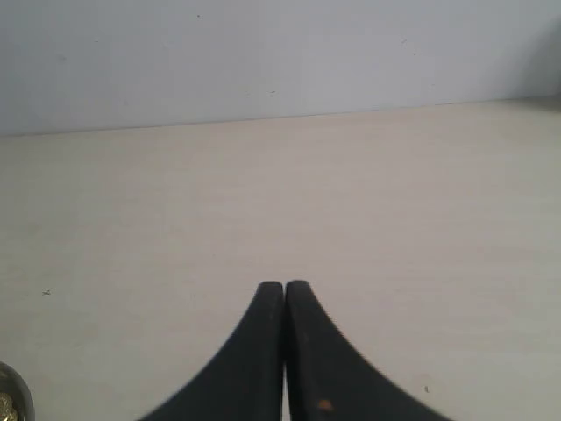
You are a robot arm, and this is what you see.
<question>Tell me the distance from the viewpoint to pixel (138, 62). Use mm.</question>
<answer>652 mm.</answer>
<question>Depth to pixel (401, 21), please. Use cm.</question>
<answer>57.0 cm.</answer>
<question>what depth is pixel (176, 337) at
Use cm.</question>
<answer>34.2 cm.</answer>
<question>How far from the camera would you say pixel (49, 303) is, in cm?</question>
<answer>39.1 cm.</answer>
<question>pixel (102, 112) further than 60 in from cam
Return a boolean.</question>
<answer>False</answer>
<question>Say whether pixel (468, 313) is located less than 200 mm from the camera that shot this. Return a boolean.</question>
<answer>False</answer>
